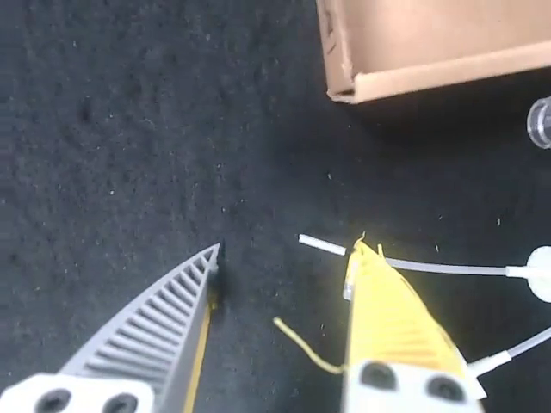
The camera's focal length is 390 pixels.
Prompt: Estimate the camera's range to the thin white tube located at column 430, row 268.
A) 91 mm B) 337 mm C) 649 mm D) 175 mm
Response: D

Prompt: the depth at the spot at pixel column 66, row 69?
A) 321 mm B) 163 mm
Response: B

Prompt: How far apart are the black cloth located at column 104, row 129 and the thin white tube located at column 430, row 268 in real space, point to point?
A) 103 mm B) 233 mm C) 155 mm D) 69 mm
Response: C

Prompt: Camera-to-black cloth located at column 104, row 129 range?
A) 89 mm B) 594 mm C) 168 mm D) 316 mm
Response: C

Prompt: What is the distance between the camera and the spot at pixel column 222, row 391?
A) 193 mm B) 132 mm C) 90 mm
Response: A

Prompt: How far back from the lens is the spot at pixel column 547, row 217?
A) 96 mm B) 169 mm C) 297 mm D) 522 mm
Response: B

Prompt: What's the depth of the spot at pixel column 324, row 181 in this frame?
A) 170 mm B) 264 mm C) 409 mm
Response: A

